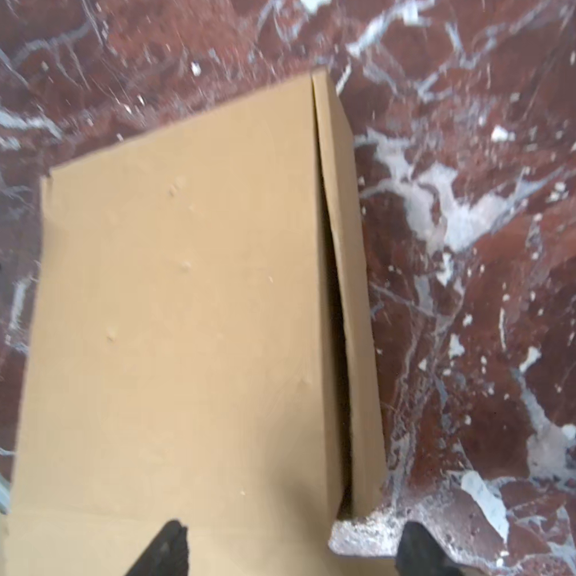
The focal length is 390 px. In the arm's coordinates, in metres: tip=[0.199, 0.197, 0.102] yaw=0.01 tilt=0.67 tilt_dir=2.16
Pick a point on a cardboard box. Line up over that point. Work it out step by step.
Cardboard box: at (201, 403)
Where the gripper would land: (335, 490)
Gap right in the picture ≈ -0.053 m
Gap up in the picture ≈ 0.024 m
Picture right, in the arm's axes = (cos(yaw), sin(yaw)) = (cos(0.01), sin(0.01)) = (1.000, 0.010)
Picture up, in the arm's axes = (-sin(yaw), cos(yaw)) = (-0.010, 1.000)
Move = gap right × picture right + gap up × picture up = -0.053 × (1.000, 0.010) + 0.024 × (-0.010, 1.000) = (-0.053, 0.023) m
New position = tip + move = (0.199, 0.197) + (-0.053, 0.023) = (0.146, 0.220) m
Length of the move = √((-0.053)² + 0.023²) = 0.058 m
Lined up before the move (within 0.02 m)? 0.058 ≥ 0.02, so no
